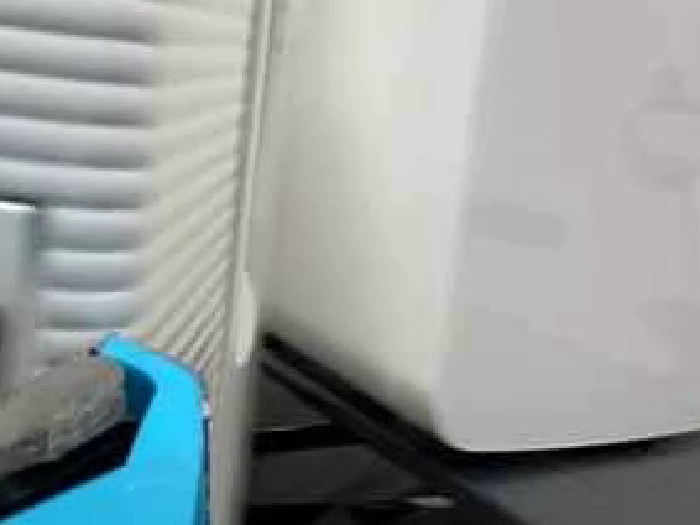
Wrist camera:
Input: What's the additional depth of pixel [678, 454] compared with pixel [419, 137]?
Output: About 2.8 inches.
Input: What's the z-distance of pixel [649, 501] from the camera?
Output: About 16.5 inches.
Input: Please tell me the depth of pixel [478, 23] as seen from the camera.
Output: About 14.8 inches.
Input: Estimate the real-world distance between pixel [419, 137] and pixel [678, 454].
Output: About 7.2 inches.
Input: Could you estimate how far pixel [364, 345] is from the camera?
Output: About 17.5 inches.
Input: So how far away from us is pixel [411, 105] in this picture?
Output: About 15.9 inches.
